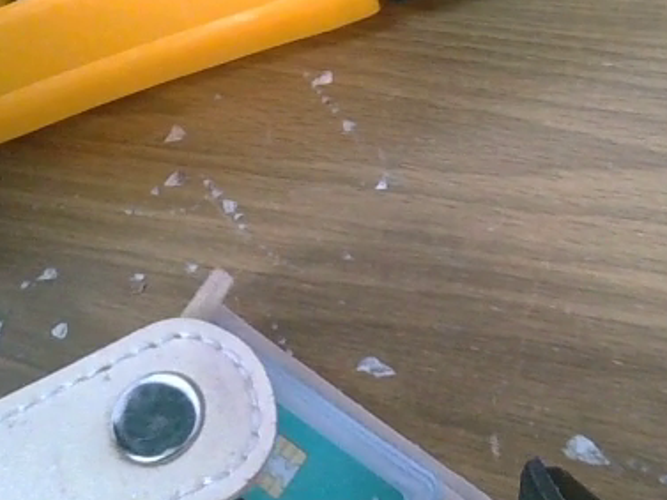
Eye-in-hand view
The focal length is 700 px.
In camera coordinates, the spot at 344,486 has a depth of 15.0cm.
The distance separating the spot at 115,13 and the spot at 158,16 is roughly 1.0cm.
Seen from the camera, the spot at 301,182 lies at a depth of 18.6cm.
